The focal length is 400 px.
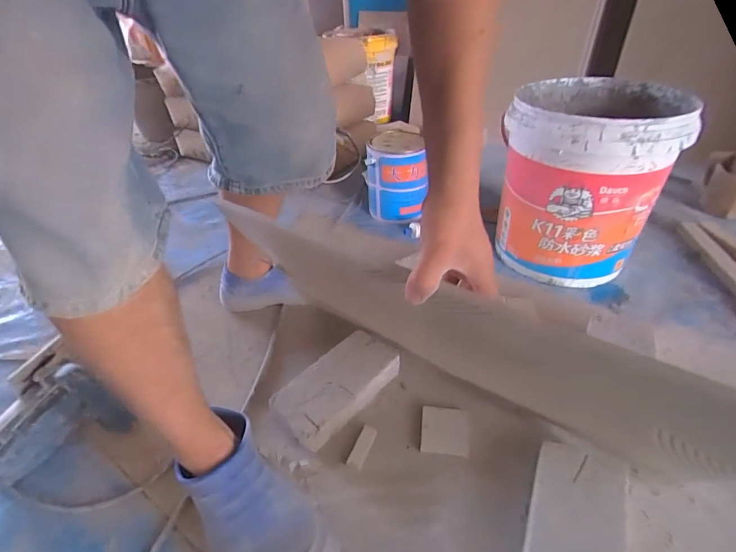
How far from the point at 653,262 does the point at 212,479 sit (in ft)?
2.98

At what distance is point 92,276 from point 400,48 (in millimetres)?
1705

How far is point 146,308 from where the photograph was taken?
363 mm

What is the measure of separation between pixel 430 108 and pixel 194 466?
44.9cm

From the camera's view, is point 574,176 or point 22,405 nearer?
point 22,405

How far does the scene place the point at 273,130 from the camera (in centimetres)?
49.8

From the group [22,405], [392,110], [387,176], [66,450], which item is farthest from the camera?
[392,110]

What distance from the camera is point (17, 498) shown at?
52.8 cm

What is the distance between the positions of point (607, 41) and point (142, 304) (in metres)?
1.40

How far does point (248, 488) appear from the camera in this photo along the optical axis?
1.457ft

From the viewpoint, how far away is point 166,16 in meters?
0.37

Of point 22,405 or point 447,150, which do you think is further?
point 22,405

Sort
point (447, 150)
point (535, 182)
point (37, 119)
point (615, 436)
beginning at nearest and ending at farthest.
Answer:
point (37, 119) < point (447, 150) < point (615, 436) < point (535, 182)

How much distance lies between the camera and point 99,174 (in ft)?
0.94

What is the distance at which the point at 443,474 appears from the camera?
52.1 cm

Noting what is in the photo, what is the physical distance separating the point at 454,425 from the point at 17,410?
0.59 metres

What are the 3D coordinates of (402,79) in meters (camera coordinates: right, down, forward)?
(0.148, -0.840, 1.700)

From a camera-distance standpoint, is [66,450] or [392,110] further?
[392,110]

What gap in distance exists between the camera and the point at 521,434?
55.3 cm

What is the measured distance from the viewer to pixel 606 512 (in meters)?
0.41

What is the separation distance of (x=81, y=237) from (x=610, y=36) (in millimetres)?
1426

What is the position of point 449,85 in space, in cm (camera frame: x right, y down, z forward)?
(7.1, -16.4, 34.4)

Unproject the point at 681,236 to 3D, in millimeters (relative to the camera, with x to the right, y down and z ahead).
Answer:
(666, -83, 845)
